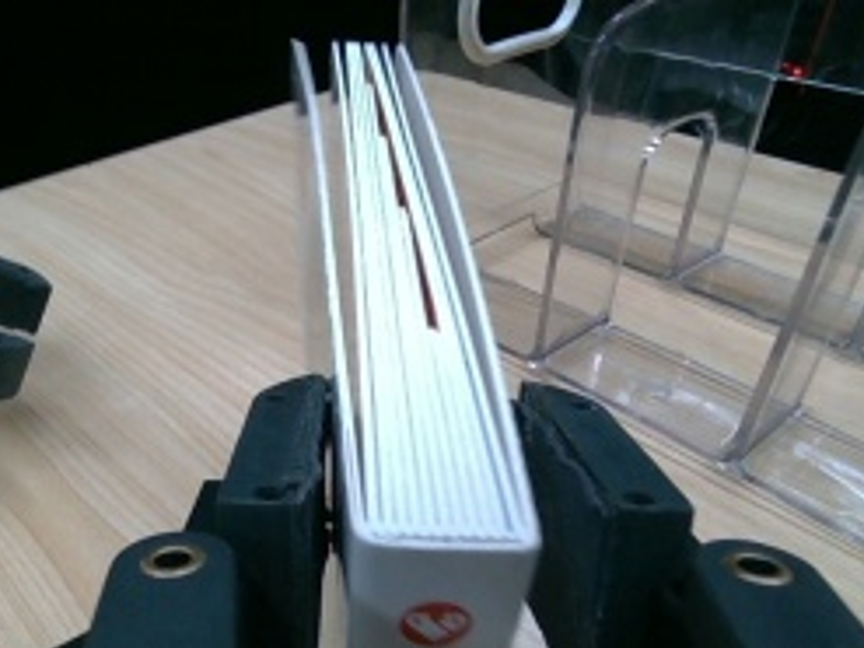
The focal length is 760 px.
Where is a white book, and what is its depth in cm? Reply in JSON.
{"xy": [438, 534], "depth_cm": 8.0}
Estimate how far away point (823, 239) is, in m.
0.20
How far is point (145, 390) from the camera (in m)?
0.30
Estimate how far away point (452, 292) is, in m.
0.11
